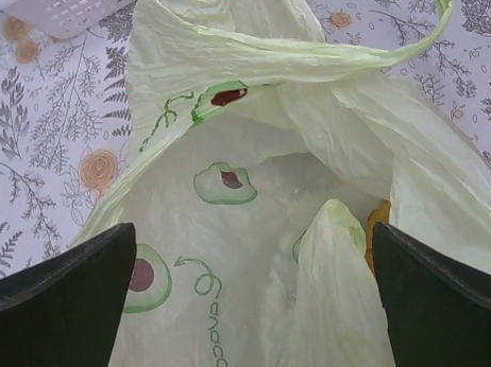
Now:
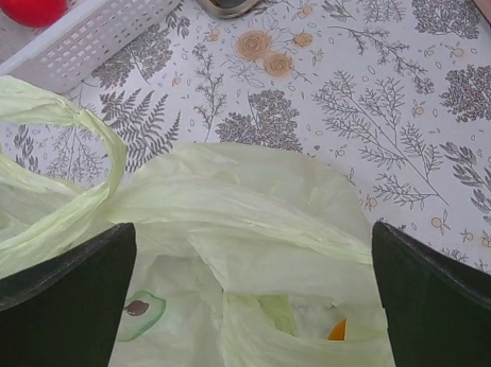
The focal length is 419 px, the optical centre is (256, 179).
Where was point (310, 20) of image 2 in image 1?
[350, 0]
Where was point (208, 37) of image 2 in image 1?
hidden
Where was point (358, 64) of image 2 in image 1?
hidden
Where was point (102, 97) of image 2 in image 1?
[109, 50]
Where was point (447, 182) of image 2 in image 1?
hidden
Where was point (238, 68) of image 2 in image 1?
hidden
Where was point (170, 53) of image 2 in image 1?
hidden
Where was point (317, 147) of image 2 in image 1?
hidden
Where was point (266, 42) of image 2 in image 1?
hidden
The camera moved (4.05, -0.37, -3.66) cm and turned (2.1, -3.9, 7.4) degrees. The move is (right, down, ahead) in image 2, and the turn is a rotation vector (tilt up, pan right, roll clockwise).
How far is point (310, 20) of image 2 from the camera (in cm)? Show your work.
Same point in image 1: (350, 0)
Lens distortion: small
Without the rotation = (350, 0) rotated by (-2.1, 3.9, -7.4) degrees = (356, 3)
Parallax in x = 356 - 310 = 46 px
Pixels from centre = 356 - 256 = 100 px
Depth = (focal length · move right - pixels from centre · move ahead) / parallax = (419 · 4.05 - 100 · (-3.66)) / 46 = (1696.95 - (-366)) / 46 = 2062.95 / 46 = 44.8 cm
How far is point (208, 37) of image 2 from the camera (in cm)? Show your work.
Same point in image 1: hidden, so can't triangulate
Depth by eye ≈ 48.1 cm
